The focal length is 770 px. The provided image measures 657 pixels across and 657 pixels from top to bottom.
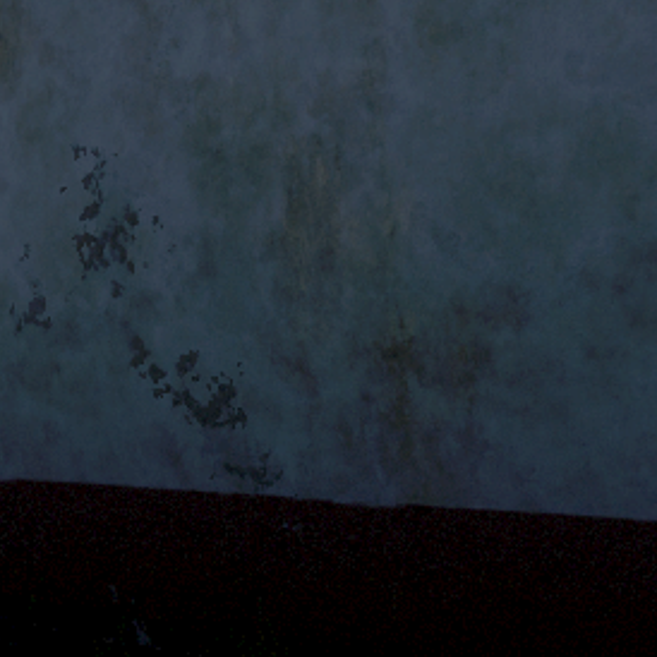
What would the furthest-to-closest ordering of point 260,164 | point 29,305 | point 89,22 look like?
point 29,305 → point 89,22 → point 260,164

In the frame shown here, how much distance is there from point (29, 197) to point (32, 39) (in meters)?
0.93

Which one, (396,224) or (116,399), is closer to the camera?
(396,224)

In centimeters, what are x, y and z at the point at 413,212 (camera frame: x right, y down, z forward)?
(37, -52, 339)

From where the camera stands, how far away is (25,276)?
4.46 meters

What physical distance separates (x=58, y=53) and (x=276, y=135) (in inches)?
61.0

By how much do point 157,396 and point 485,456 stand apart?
1758 mm

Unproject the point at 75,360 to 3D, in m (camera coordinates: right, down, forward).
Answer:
(-1.46, 0.17, 4.34)

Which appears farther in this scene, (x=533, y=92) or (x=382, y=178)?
(x=382, y=178)

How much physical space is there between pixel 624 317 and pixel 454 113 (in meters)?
1.08

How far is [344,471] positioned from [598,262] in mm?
1470

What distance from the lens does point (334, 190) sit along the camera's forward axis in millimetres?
3538

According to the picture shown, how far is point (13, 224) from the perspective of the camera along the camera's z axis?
4.47 m

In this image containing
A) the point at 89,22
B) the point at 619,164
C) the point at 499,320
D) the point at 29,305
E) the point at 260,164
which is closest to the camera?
the point at 619,164

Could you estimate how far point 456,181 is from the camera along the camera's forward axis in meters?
3.29

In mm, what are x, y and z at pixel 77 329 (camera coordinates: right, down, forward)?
(-1443, -4, 4314)

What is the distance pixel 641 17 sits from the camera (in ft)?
9.57

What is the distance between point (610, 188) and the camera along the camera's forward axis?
3033 millimetres

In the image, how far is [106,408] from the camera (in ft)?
14.0

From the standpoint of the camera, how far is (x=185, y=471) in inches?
160

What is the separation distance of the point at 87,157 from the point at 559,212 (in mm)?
2557

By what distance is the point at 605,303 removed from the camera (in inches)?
122

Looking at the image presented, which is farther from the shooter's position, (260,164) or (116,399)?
(116,399)
